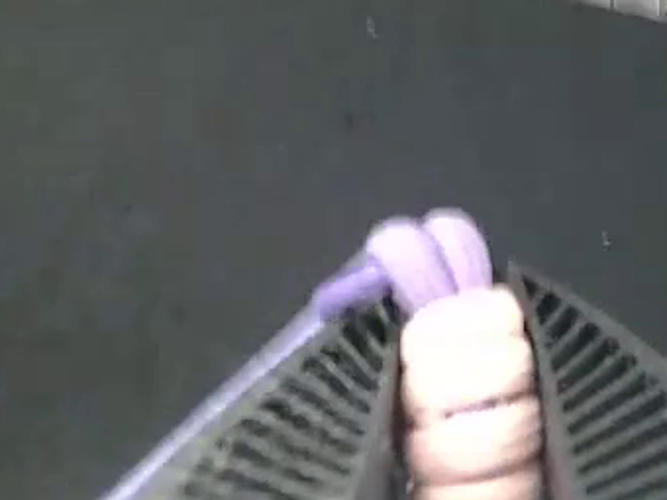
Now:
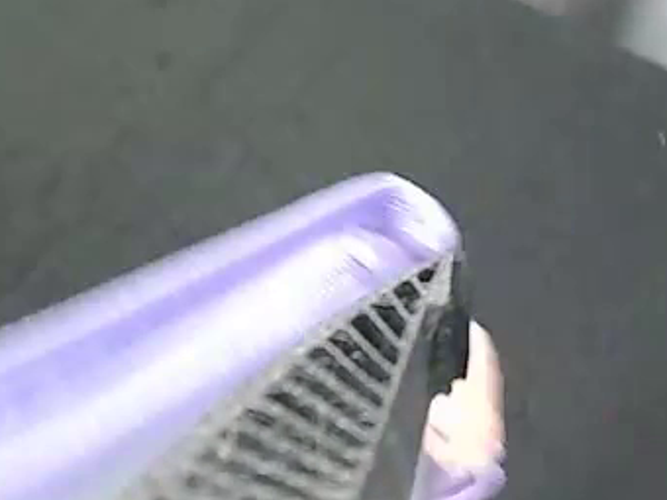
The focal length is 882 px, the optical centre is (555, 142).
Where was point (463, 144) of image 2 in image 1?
[144, 89]
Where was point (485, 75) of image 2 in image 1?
[155, 3]
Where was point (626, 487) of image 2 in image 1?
hidden
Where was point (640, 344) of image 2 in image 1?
hidden
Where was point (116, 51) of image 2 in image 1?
out of view
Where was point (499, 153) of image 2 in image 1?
[189, 89]
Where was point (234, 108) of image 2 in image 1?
out of view
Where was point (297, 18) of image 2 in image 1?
out of view
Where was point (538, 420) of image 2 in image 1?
hidden
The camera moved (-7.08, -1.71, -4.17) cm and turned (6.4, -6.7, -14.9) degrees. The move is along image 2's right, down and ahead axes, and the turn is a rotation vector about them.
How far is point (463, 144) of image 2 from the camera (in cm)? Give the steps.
Same point in image 1: (144, 89)
Lens distortion: small
Without the rotation = (144, 89) rotated by (-6.4, 6.7, 14.9) degrees = (278, 101)
Disparity in x = 278 - 463 = -185 px
Pixels from centre = 278 - 555 = -277 px
Depth = (focal length * move right - pixels from centre * move ahead) / disparity = (882 * (-7.08) - (-277) * (-4.17)) / (-185) = (-6244.56 - 1155.09) / (-185) = -7399.65 / (-185) = 40.0 cm
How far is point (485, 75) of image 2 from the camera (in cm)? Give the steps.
Same point in image 1: (155, 3)
Lens distortion: small
Without the rotation = (155, 3) rotated by (-6.4, 6.7, 14.9) degrees = (311, 26)
Disparity in x = 311 - 485 = -174 px
Pixels from centre = 311 - 555 = -244 px
Depth = (focal length * move right - pixels from centre * move ahead) / disparity = (882 * (-7.08) - (-244) * (-4.17)) / (-174) = (-6244.56 - 1017.48) / (-174) = -7262.04 / (-174) = 41.7 cm
